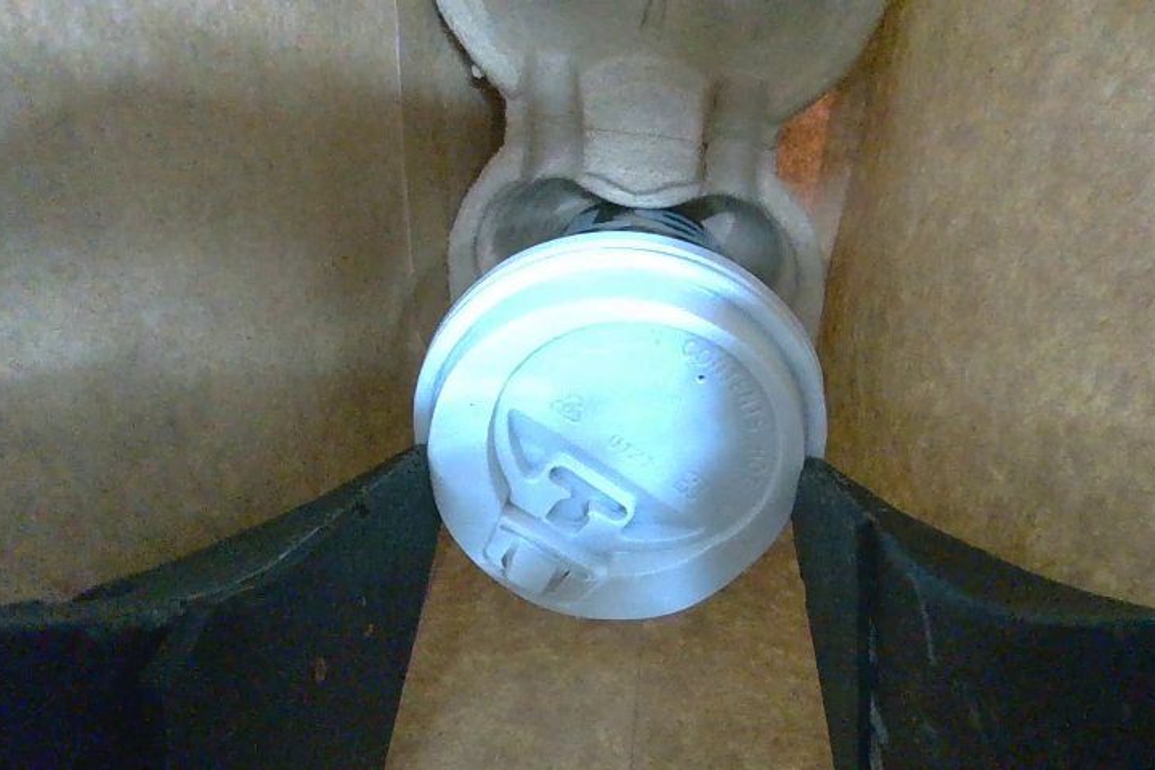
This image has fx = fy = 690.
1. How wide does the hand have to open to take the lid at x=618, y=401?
around 0.077 meters
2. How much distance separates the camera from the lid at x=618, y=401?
around 0.131 meters
